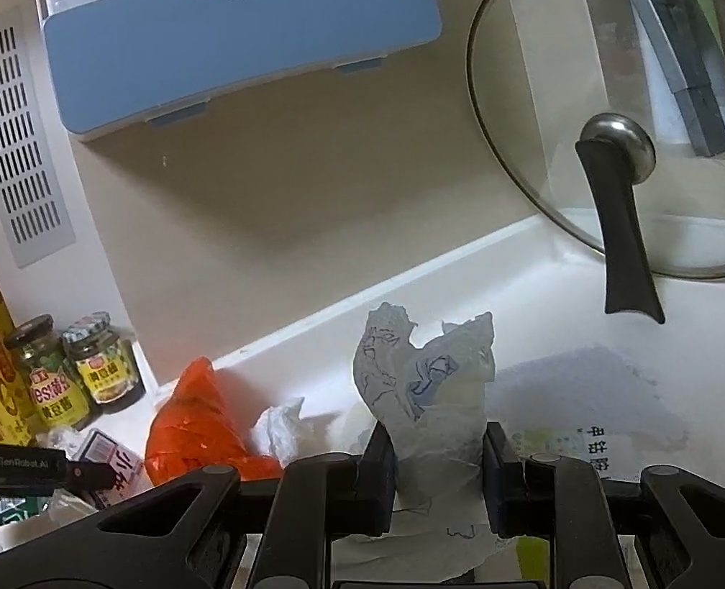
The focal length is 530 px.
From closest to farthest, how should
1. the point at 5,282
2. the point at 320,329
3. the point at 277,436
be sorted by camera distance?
1. the point at 277,436
2. the point at 320,329
3. the point at 5,282

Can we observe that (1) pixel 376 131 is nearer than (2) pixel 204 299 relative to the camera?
No

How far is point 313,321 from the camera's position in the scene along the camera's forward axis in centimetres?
47.2

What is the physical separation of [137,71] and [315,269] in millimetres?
233

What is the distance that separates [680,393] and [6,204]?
2.250 ft

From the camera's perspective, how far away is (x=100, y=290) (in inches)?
23.40

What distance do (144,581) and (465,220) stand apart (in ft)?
1.699

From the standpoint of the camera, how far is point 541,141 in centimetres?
57.1

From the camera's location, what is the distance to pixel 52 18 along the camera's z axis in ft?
0.886

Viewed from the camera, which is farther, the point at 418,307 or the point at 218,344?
the point at 418,307

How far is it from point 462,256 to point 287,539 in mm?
486

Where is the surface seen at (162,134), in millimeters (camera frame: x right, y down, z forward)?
(-160, -124, 390)

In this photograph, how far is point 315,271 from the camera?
1.557ft

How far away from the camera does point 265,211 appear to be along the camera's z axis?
443 millimetres

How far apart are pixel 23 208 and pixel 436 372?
1.964 feet

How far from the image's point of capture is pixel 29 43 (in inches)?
19.53

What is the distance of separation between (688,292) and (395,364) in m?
0.427

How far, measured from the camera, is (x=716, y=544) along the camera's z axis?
0.180 ft

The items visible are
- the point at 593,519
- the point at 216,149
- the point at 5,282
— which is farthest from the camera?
the point at 5,282

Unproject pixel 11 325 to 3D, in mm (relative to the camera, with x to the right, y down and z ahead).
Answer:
(-432, 35, 556)

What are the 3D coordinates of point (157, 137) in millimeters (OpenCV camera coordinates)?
(-163, -122, 389)

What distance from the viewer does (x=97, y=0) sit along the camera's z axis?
283 millimetres

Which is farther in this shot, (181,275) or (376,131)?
(376,131)
